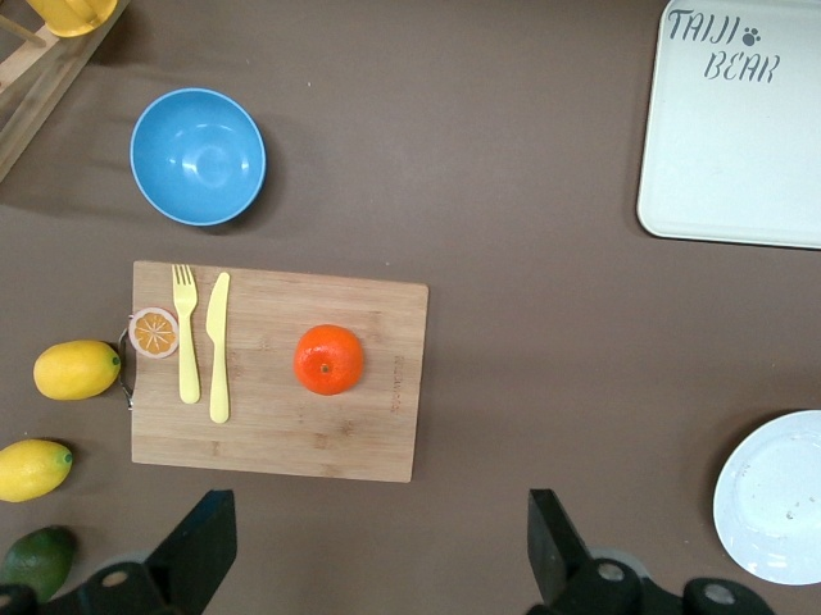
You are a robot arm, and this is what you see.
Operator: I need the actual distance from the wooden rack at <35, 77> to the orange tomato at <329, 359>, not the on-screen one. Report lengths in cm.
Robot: 41.4
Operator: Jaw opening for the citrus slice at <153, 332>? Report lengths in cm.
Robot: 5.4
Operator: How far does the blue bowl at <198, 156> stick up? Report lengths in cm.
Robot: 4.7
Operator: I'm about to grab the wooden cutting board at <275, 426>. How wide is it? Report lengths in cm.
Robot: 32.3
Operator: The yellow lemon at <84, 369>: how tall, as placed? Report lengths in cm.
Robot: 6.0
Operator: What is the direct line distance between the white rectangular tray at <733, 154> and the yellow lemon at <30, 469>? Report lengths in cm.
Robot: 85.8
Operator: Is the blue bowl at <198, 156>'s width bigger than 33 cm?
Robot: no
